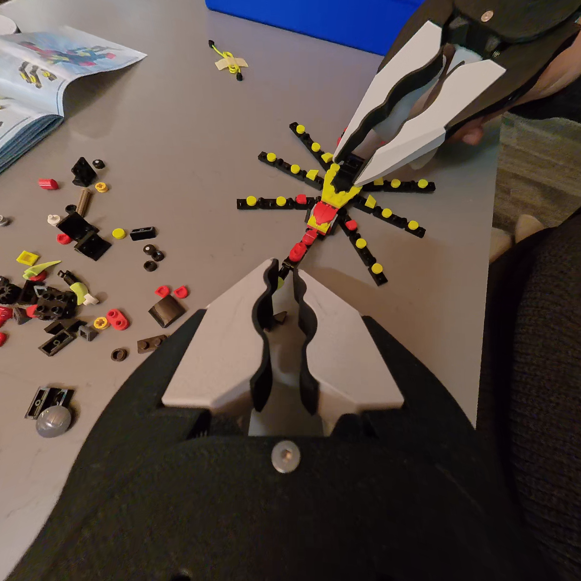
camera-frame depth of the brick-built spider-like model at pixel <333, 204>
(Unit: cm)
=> Around 19 cm.
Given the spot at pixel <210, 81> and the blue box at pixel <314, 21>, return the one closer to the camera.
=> The spot at pixel <210, 81>.
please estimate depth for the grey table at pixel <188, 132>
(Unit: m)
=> Around 0.23 m.
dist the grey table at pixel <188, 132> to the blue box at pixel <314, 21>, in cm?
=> Around 24 cm.
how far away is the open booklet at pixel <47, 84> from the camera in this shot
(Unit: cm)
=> Around 21 cm.
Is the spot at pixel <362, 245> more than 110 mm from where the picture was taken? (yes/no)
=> Yes.
